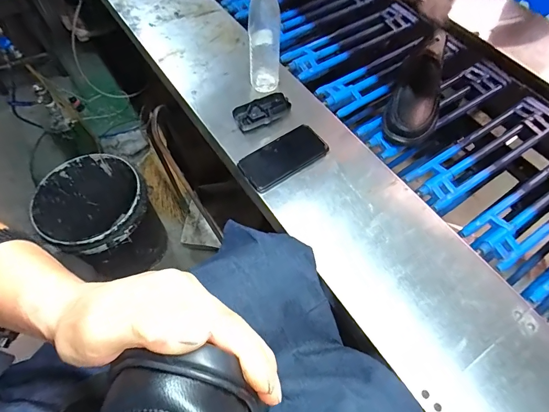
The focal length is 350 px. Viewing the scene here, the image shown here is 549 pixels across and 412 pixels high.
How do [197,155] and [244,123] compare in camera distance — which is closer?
[244,123]

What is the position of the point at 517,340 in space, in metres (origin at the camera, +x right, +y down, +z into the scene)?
(0.348, 0.193, 0.500)

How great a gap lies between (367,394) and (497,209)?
446 mm

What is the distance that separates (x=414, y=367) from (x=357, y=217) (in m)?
0.239

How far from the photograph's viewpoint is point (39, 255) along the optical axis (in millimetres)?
268

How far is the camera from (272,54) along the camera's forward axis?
0.698 meters

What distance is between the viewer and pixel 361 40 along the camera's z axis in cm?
90.3

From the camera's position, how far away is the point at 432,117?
70.7cm

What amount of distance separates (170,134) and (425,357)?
1.560 metres

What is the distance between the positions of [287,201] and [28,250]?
1.344 ft

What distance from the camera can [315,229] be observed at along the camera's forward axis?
1.950 feet

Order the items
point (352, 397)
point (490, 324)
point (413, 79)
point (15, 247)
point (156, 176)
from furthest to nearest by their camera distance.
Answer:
point (156, 176) → point (413, 79) → point (490, 324) → point (352, 397) → point (15, 247)

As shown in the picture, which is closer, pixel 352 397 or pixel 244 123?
pixel 352 397

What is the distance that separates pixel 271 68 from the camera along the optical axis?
0.722 metres

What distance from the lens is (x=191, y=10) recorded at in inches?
35.86

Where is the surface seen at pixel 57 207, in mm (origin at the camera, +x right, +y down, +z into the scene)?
(-700, 4, 1126)

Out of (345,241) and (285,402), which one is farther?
(345,241)

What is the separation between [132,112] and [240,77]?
38.01 inches

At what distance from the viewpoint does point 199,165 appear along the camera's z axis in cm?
185.3

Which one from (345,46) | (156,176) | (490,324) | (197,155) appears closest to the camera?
(490,324)

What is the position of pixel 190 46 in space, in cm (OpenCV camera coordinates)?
(-19.7, -37.7, 82.5)

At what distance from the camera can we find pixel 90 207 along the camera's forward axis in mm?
1255

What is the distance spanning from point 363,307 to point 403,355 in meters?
0.082
